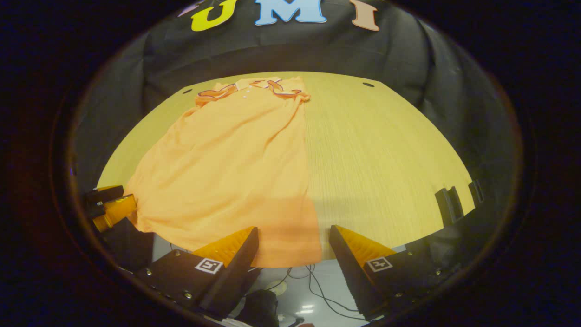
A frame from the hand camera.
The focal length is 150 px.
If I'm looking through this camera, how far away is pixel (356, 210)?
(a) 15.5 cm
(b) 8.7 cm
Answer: (a)
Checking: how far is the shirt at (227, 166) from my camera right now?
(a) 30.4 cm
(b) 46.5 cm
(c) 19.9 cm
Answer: (c)
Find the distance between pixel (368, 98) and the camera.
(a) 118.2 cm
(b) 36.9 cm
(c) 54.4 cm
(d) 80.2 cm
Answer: (b)
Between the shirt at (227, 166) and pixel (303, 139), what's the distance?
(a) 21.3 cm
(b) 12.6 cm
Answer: (b)
